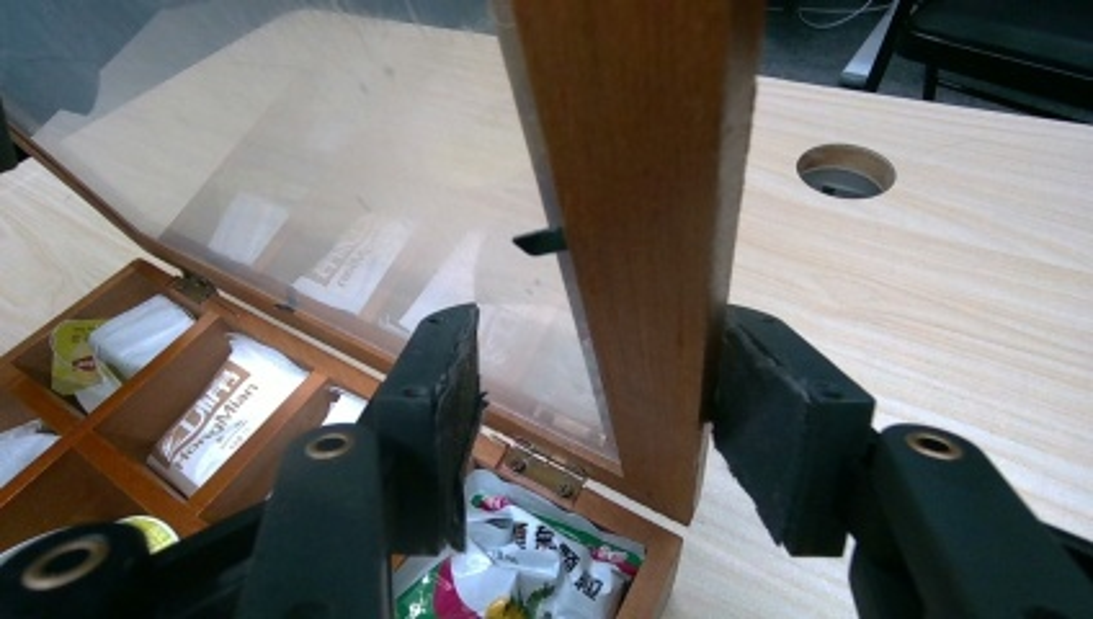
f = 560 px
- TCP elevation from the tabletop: 11.5 centimetres.
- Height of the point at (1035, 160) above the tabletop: 0.0 centimetres.
